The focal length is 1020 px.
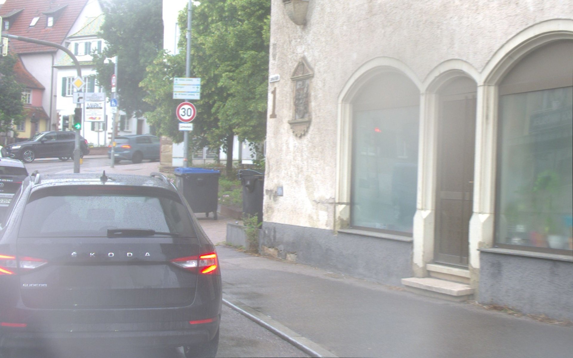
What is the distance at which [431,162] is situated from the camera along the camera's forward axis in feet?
40.1

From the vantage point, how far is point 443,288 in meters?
11.5

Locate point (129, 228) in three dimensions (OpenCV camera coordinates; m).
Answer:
(-1.01, 0.35, 6.68)

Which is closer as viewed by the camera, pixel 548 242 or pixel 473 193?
pixel 548 242

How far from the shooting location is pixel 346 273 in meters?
14.2

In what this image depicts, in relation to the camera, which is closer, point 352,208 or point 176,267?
point 176,267

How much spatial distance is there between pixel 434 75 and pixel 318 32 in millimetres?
3685

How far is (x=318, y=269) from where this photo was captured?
587 inches

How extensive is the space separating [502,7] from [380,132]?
3.92 metres

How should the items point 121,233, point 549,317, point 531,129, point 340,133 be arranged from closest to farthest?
point 121,233 → point 549,317 → point 531,129 → point 340,133

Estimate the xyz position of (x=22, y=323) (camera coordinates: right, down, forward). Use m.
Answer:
(-1.67, 0.94, 6.49)

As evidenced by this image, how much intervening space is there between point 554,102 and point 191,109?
2032 centimetres

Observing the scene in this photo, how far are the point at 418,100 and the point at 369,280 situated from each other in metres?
2.49

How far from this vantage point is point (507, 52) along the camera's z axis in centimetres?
1069

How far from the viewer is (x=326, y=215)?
1502cm

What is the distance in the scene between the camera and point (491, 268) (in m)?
10.9

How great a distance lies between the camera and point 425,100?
42.0ft

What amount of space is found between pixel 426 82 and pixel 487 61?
1.40m

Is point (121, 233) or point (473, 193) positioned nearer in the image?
point (121, 233)

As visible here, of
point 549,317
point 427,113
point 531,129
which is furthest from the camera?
point 427,113

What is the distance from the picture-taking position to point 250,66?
2693 cm

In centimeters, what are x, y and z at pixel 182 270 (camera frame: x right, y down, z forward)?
(-66, 62, 665)

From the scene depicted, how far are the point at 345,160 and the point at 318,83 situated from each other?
1515mm
